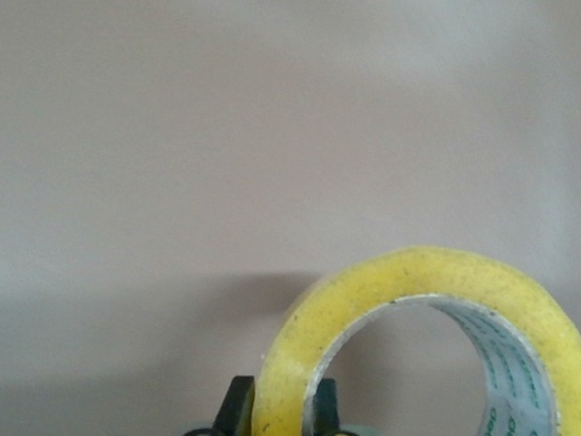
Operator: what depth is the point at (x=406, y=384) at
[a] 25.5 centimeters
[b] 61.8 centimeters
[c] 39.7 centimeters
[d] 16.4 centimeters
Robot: [a]
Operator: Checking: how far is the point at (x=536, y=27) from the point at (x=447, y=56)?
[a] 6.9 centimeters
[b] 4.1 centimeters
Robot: [a]
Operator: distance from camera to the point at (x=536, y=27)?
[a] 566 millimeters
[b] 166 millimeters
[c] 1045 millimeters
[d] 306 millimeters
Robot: [d]
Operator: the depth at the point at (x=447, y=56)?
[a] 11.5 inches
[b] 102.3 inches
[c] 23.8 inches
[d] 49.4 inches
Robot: [a]
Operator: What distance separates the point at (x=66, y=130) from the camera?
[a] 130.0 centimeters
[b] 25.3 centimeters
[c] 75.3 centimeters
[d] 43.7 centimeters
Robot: [b]
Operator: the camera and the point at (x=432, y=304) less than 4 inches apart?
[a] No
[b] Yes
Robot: [a]
